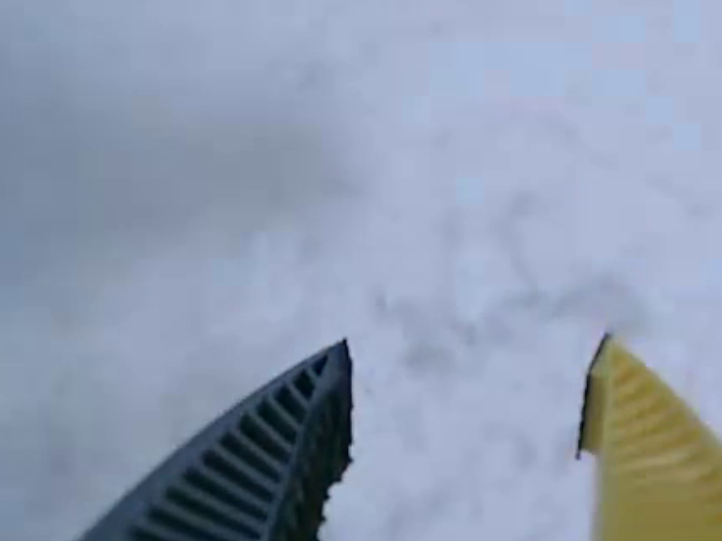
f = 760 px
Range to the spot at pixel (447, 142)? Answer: 17.8cm
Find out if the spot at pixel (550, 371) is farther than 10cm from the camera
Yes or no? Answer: yes
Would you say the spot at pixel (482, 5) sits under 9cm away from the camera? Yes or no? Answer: no
